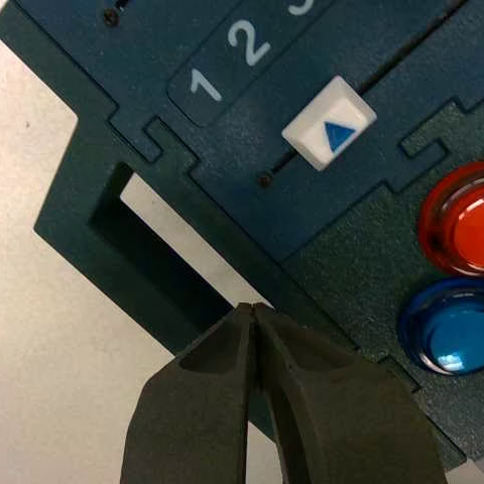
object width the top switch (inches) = 0.7
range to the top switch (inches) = 3.7
